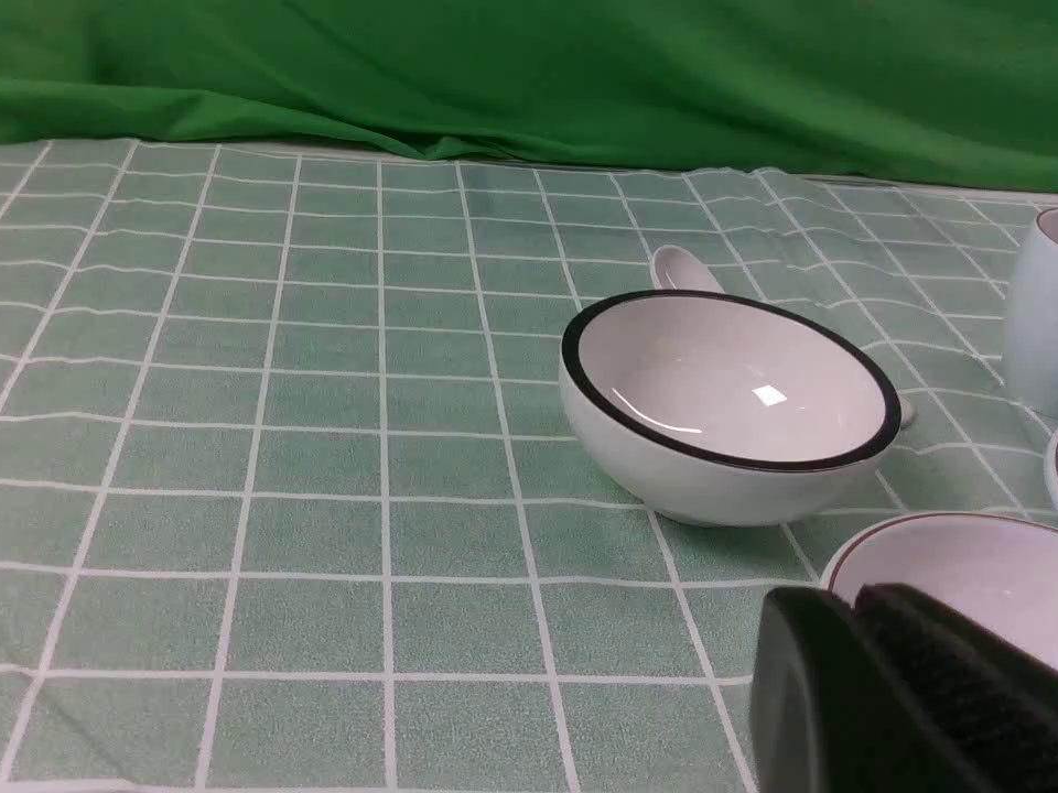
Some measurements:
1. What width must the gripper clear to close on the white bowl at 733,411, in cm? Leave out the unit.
10.9
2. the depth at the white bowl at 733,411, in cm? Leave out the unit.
37.0
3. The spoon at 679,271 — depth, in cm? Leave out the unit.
47.6
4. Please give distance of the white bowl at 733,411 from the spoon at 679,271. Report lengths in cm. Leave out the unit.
12.5
